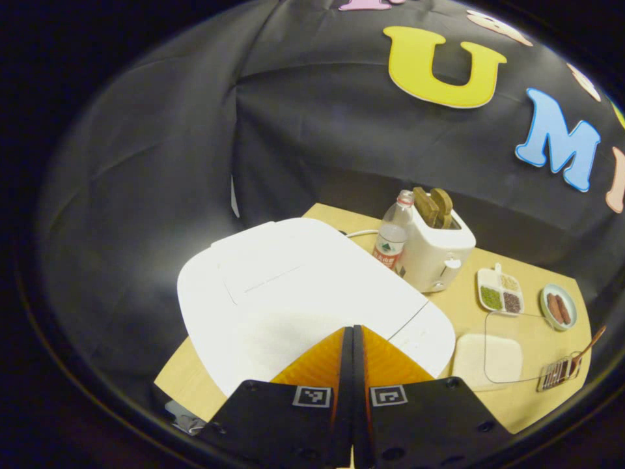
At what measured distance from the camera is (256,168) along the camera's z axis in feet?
2.575

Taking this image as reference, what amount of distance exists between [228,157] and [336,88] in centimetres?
46.3

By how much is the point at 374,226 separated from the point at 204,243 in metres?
0.650

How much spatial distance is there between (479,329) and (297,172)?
78.5 cm

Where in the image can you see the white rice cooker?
[287, 286]

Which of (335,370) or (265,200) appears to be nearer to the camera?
(335,370)

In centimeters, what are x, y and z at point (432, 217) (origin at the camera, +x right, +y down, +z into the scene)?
(26.2, -4.3, 40.1)

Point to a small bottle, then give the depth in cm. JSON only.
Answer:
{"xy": [391, 238], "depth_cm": 43.4}

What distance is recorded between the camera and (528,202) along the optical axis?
14.70 inches

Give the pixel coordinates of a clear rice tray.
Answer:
[495, 355]

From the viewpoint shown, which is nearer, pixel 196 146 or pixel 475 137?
pixel 475 137

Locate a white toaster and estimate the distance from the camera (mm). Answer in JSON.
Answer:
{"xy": [433, 251], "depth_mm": 364}

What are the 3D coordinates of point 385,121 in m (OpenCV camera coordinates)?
(0.185, -0.363, 0.476)

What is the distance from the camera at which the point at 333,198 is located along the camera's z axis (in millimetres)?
727

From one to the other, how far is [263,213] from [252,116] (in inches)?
19.05

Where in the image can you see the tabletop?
(521, 397)

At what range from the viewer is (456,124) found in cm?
38.1

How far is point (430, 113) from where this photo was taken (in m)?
0.402

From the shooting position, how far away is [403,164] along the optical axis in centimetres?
53.3

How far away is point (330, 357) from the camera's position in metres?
0.100

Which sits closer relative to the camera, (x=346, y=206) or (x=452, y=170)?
(x=452, y=170)

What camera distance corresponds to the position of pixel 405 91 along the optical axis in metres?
0.390
